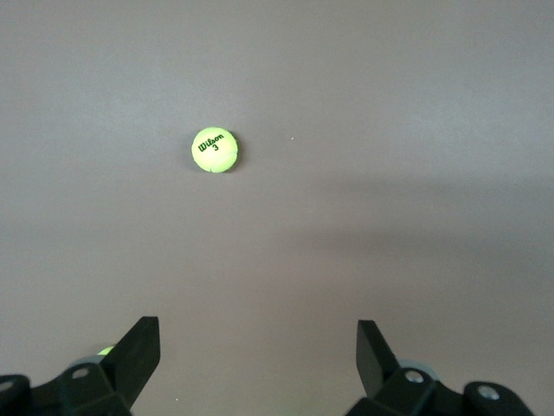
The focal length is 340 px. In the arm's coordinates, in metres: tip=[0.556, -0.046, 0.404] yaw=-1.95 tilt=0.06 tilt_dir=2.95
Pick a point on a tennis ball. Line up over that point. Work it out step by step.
Tennis ball: at (214, 145)
Spot straight below the gripper: (271, 212)
Error right in the picture ≈ -0.080 m
Error up in the picture ≈ 0.110 m
Picture right, in the arm's axes = (cos(yaw), sin(yaw)) = (cos(-1.95), sin(-1.95)) = (-0.370, -0.929)
Picture up, in the arm's axes = (-sin(yaw), cos(yaw)) = (0.929, -0.370)
Move = error right × picture right + error up × picture up = -0.080 × (-0.370, -0.929) + 0.110 × (0.929, -0.370) = (0.132, 0.034) m
Target = tip + move = (0.556, -0.046) + (0.132, 0.034) = (0.688, -0.012) m
Distance to move = √(0.132² + 0.034²) = 0.136 m
Lined up before the move (within 0.02 m)? 0.136 ≥ 0.02, so no
